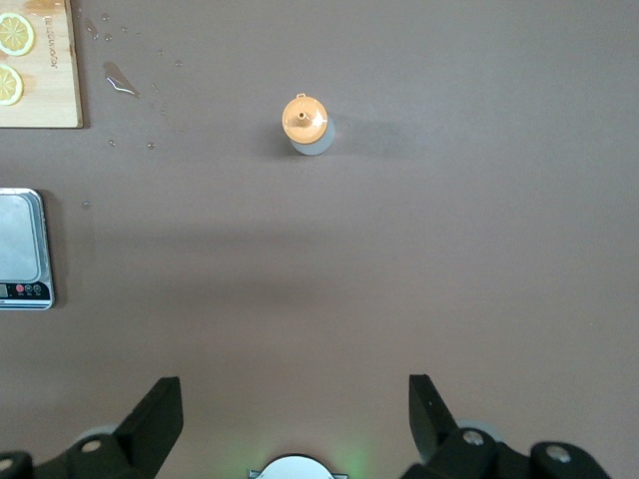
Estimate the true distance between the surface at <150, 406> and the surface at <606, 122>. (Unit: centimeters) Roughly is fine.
70

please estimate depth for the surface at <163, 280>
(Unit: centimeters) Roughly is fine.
65

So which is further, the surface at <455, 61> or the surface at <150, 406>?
surface at <455, 61>

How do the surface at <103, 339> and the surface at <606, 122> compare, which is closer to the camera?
surface at <606, 122>

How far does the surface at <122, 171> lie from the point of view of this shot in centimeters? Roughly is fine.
62

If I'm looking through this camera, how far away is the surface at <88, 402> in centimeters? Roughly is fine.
70

